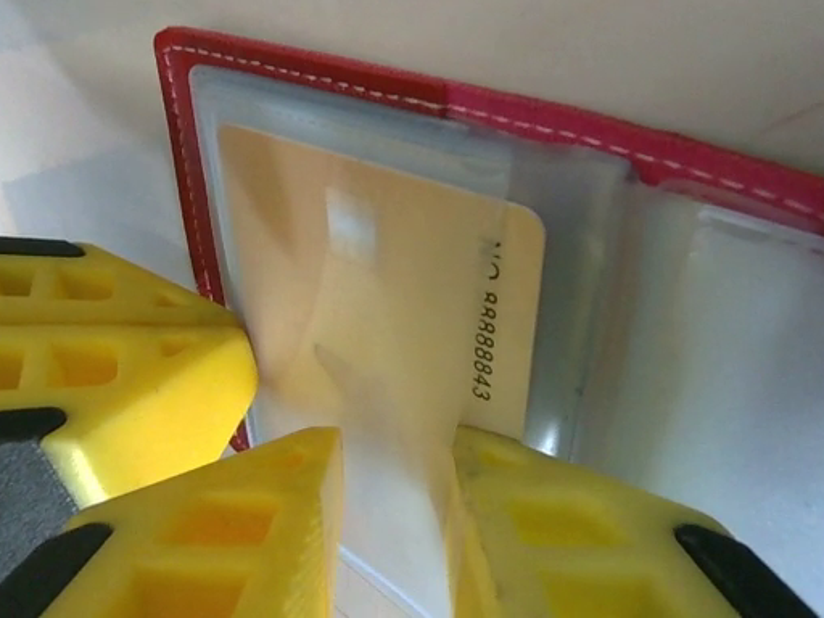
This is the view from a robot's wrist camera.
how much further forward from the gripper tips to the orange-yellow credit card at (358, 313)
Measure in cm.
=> 1
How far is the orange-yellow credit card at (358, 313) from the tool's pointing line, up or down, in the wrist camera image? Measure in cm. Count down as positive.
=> -2
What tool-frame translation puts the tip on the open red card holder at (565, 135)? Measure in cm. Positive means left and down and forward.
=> (-2, -5, 0)
